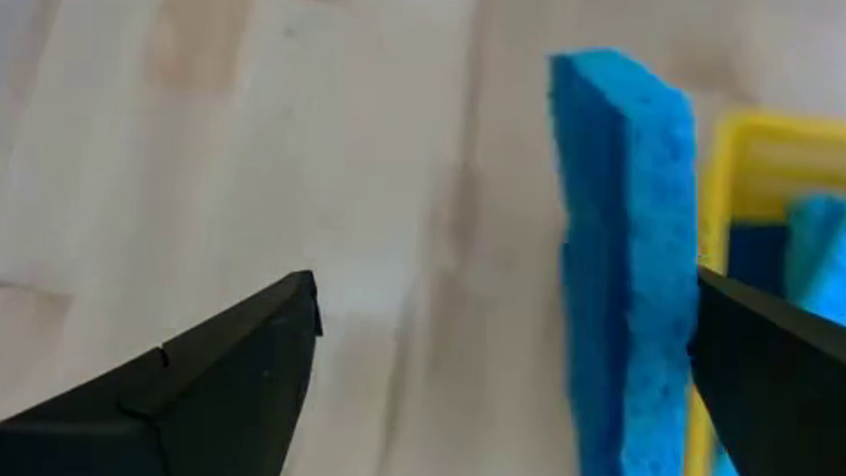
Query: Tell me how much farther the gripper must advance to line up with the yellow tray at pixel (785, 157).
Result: 8.4 cm
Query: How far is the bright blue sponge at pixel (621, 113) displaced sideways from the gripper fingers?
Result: 1.8 cm right
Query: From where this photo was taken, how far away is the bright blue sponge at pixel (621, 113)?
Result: 9.8 cm
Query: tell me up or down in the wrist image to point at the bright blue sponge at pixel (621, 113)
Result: up
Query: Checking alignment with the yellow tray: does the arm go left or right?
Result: right
